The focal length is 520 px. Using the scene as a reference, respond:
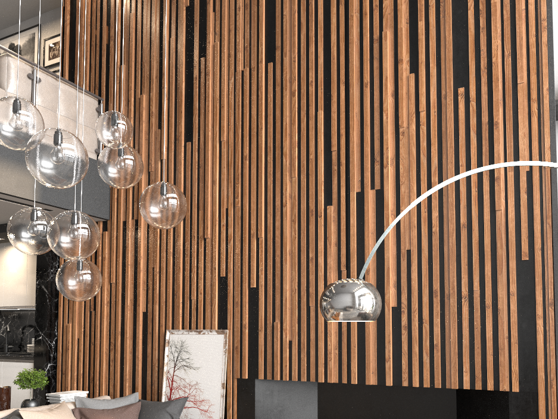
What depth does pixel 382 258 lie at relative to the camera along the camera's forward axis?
4.27m

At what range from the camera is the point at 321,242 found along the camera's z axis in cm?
452

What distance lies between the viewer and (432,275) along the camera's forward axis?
4.06m

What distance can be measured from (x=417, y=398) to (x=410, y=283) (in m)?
1.07

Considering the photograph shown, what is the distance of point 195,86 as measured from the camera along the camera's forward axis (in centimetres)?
553

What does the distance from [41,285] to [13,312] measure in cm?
148

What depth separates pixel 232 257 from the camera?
16.2 feet

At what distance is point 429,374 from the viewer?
3874 mm

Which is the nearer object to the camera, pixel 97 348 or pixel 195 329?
pixel 195 329

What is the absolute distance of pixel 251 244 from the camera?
485 centimetres

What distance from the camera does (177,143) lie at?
217 inches

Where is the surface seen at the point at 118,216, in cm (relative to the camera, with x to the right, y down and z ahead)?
(-172, 8, 568)

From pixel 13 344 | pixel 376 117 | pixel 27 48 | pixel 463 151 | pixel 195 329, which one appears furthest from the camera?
pixel 27 48

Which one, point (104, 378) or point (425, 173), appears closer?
point (425, 173)

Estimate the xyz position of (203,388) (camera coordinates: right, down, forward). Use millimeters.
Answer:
(-709, 1670, 4705)

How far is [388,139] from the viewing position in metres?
4.43

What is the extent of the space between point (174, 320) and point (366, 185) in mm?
2304

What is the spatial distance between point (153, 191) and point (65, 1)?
16.5ft

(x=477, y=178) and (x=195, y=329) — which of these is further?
(x=195, y=329)

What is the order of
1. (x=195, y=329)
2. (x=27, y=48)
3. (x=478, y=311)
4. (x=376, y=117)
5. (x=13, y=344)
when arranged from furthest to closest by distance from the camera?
(x=27, y=48), (x=13, y=344), (x=195, y=329), (x=376, y=117), (x=478, y=311)

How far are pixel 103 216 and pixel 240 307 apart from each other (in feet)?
6.37

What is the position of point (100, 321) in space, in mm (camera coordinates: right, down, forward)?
(-1937, 1206, 5567)

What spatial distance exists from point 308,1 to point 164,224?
3.25 metres
